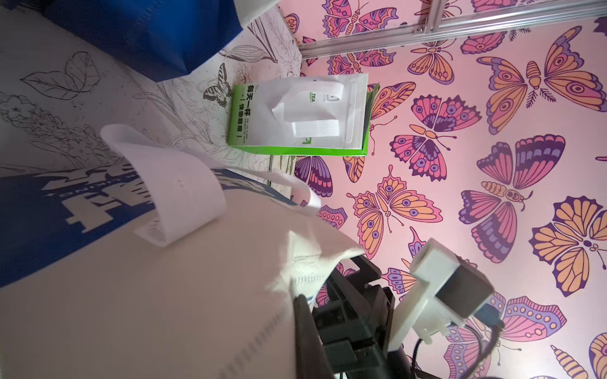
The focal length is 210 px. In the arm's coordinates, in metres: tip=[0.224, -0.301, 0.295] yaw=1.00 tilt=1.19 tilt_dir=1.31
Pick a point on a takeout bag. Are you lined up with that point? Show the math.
Takeout bag: pixel (294, 116)
Going straight down, the gripper lands at: (20, 221)
Error right in the picture ≈ 0.280 m
Error up in the picture ≈ 0.111 m
Picture right, in the arm's axes = (cos(yaw), sin(yaw)) = (cos(1.00), sin(1.00)) = (0.540, 0.841)
Picture up, in the arm's axes = (-sin(yaw), cos(yaw)) = (-0.841, 0.540)
Move = error right × picture right + error up × picture up = 0.280 × (0.540, 0.841) + 0.111 × (-0.841, 0.540) = (0.058, 0.295) m
Target = tip + move = (0.224, -0.301) + (0.058, 0.295) = (0.282, -0.006) m
Length of the move = √(0.058² + 0.295²) = 0.301 m
Lined up (within 0.02 m)? 0.301 ≥ 0.02, so no
